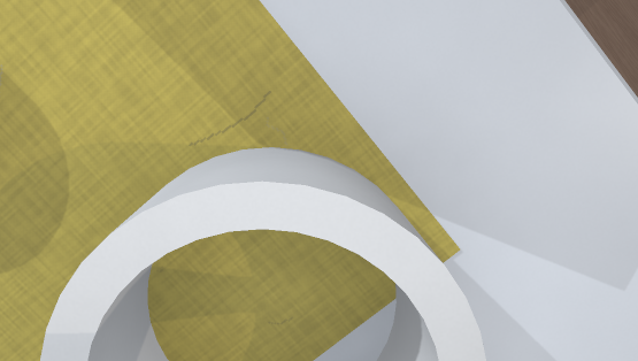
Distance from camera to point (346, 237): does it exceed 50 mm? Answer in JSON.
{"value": true}
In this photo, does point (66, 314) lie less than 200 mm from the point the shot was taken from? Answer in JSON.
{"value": true}
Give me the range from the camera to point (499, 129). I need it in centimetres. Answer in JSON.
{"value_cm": 14.8}
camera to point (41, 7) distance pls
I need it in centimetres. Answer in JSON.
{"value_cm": 13.4}
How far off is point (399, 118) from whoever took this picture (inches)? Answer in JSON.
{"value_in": 5.8}
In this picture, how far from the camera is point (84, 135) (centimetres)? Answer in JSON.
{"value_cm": 14.2}
